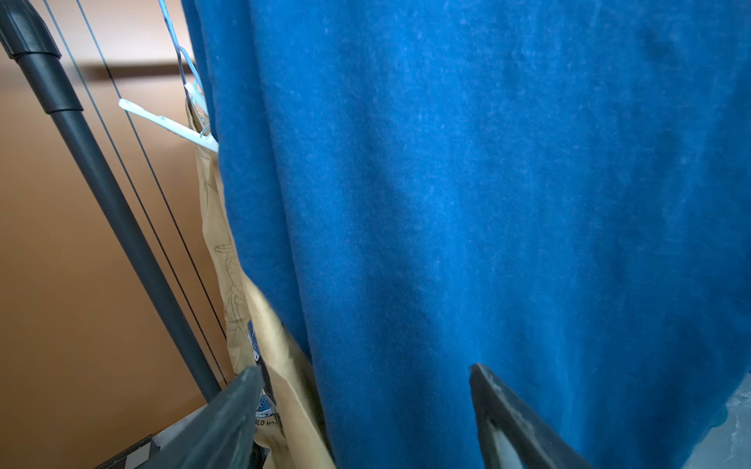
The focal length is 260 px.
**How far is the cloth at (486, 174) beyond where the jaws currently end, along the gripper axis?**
5.1 cm.

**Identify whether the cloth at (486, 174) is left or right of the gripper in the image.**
Right.

